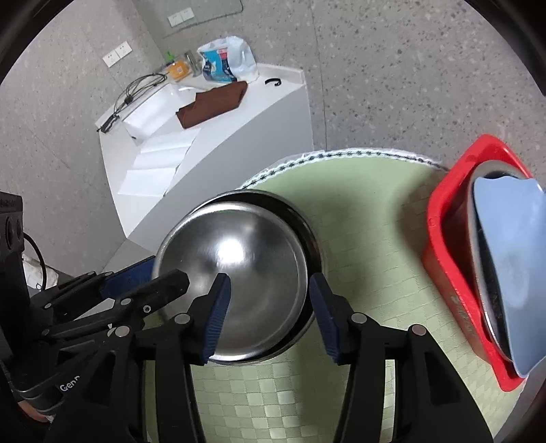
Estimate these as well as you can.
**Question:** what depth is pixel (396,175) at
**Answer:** 9.2 inches

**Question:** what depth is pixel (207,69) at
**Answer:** 21.7 inches

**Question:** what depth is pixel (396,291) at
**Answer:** 7.4 inches

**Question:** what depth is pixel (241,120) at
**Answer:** 18.6 inches

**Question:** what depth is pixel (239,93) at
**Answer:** 20.3 inches

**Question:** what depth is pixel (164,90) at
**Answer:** 30.4 inches

